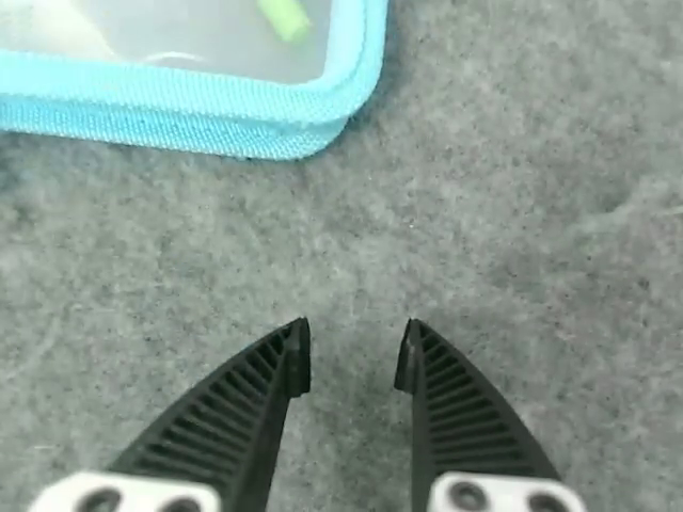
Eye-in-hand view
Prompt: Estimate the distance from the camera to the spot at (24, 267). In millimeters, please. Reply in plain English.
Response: The z-distance from the camera to the spot at (24, 267) is 134 mm.

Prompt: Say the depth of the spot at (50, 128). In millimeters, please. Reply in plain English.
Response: Seen from the camera, the spot at (50, 128) lies at a depth of 129 mm.

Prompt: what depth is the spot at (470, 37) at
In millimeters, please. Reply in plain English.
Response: In this image, the depth of the spot at (470, 37) is roughly 150 mm.

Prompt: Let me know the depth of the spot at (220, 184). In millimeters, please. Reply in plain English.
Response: The z-distance from the camera to the spot at (220, 184) is 140 mm.

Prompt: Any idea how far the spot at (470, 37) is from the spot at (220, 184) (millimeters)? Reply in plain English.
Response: The vector from the spot at (470, 37) to the spot at (220, 184) has a length of 89 mm.

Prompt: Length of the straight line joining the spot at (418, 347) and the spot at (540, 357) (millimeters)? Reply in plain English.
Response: The distance from the spot at (418, 347) to the spot at (540, 357) is 47 mm.

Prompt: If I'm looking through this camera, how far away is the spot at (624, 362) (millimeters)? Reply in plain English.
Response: The spot at (624, 362) sits 141 mm from the camera.

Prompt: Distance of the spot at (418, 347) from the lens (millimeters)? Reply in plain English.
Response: The image puts the spot at (418, 347) at a depth of 114 mm.

